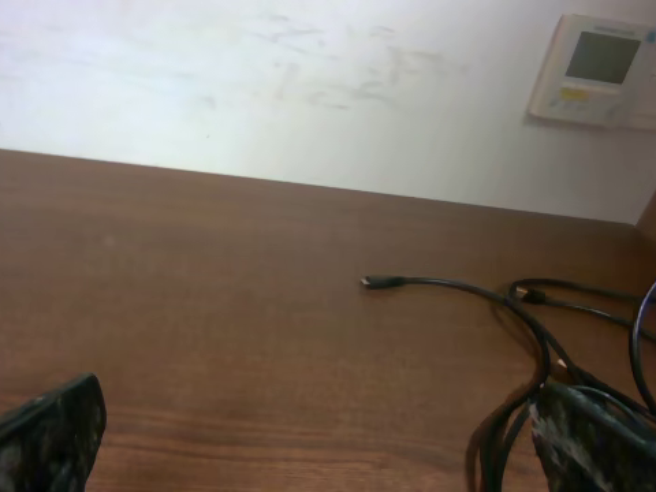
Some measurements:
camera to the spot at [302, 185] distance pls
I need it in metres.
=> 0.622
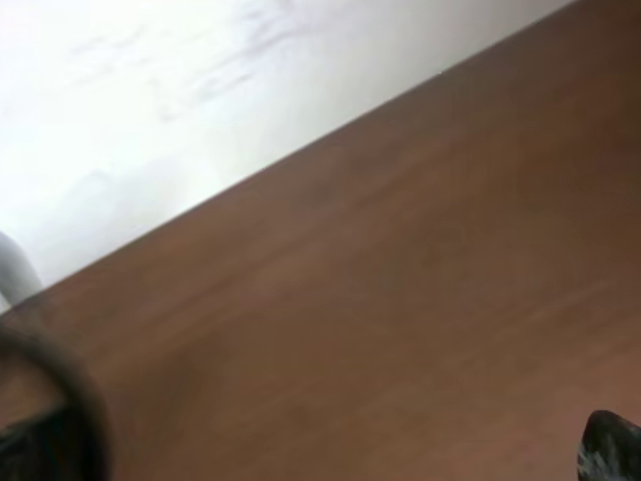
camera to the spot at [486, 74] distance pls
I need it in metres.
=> 0.540
